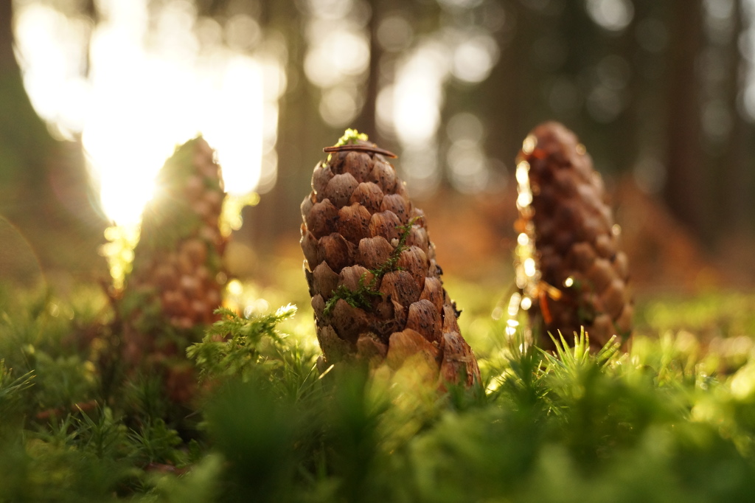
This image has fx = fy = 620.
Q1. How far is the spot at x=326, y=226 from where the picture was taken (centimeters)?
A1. 19.6 centimetres

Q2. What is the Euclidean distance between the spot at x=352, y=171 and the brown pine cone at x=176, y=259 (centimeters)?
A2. 9.7 centimetres

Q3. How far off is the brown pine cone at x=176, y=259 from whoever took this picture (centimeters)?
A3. 25.5 centimetres

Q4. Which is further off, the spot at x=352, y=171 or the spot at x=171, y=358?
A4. the spot at x=171, y=358

